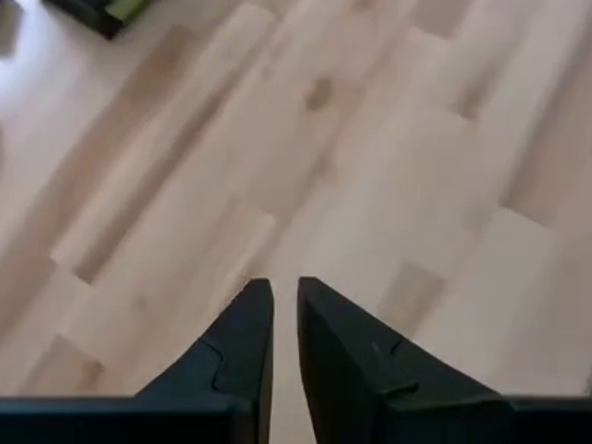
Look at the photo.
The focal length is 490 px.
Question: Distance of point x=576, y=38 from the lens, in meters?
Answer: Approximately 0.423m.

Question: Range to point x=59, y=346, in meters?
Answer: Somewhere near 0.327m.

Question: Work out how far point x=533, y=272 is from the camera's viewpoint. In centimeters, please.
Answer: It's roughly 35.2cm from the lens.

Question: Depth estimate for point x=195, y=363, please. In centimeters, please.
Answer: 6.6cm or so.

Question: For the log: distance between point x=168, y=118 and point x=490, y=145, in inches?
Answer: I'd say 10.0in.

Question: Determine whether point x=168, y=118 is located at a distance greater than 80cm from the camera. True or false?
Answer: false

